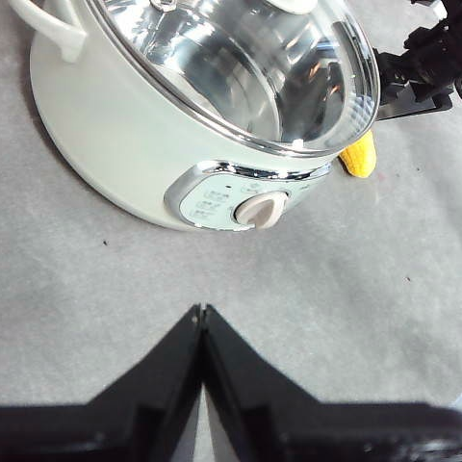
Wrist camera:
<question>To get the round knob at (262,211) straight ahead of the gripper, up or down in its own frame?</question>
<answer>Down.</answer>
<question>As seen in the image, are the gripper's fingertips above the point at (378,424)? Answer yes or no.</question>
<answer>Yes.</answer>
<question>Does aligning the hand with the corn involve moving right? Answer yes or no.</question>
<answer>Yes.</answer>
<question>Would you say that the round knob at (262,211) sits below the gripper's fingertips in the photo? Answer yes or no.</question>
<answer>No.</answer>
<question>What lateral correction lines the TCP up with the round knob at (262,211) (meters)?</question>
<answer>0.042 m to the right.</answer>
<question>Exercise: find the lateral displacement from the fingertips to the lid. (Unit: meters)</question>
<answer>0.071 m to the right.</answer>
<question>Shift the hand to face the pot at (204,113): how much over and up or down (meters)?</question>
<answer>0.002 m to the right / 0.048 m up.</answer>
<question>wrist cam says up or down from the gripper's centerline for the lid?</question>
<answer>Up.</answer>
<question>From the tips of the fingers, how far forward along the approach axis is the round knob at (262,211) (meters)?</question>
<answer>About 0.174 m.</answer>
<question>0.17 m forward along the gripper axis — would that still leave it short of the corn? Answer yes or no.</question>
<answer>Yes.</answer>
